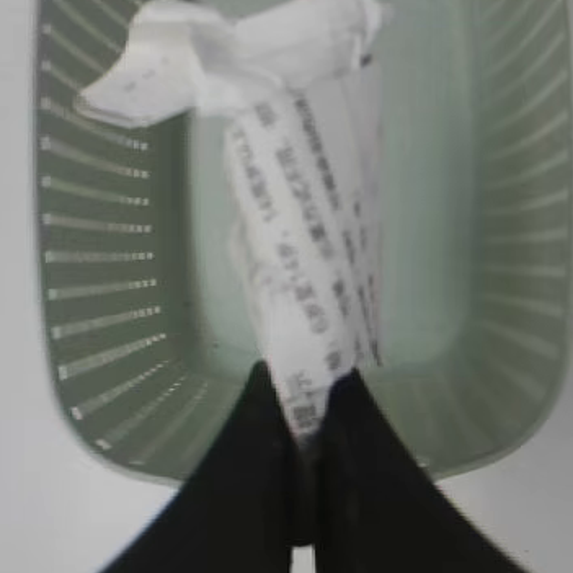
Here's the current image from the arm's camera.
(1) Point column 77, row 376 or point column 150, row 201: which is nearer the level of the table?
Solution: Point column 150, row 201.
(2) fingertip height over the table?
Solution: 18.3 cm.
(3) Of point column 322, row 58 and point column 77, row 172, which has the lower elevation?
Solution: Point column 77, row 172.
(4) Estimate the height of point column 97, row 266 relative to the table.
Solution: 5.4 cm.
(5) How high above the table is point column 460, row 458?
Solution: 8.6 cm.
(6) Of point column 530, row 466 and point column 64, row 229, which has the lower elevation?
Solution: Point column 530, row 466.
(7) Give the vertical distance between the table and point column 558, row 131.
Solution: 7.4 cm.
